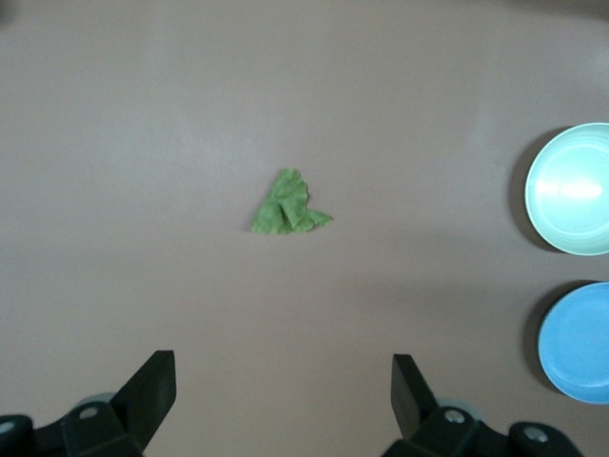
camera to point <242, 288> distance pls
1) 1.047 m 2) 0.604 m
2) 0.604 m
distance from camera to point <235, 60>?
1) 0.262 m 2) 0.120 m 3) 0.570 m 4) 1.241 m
3) 0.570 m
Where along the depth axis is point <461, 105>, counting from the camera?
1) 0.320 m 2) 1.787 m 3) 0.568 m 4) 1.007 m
3) 0.568 m
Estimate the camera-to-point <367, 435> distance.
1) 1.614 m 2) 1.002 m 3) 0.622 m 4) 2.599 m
3) 0.622 m
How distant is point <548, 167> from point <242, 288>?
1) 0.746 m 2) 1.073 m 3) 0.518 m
3) 0.518 m
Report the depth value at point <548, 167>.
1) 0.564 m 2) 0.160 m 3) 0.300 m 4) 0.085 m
1) 0.564 m
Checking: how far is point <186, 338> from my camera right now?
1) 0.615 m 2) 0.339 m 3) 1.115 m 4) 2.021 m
1) 0.615 m
